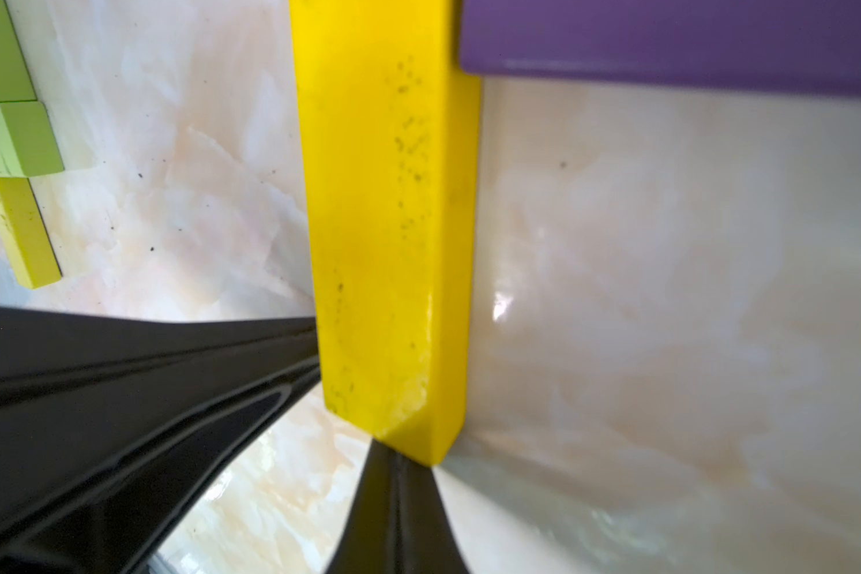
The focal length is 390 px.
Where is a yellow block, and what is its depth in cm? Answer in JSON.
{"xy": [390, 104], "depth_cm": 5.8}
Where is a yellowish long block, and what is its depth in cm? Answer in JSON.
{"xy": [10, 197], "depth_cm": 20.8}
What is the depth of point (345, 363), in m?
0.08
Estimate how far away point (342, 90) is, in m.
0.06
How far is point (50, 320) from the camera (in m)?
0.07
